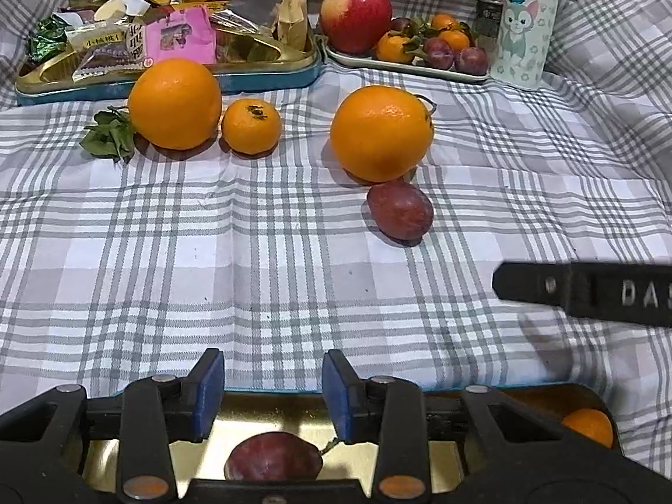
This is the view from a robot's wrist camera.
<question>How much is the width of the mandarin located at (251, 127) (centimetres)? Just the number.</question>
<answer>4.5</answer>
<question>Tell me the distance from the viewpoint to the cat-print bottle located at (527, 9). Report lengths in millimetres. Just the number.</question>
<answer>361</answer>
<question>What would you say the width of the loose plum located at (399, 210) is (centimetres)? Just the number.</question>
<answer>4.6</answer>
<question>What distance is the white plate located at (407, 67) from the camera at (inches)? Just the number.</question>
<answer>15.8</answer>
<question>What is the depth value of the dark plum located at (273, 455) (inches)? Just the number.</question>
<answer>7.0</answer>
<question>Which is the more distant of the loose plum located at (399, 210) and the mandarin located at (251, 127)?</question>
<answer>mandarin</answer>
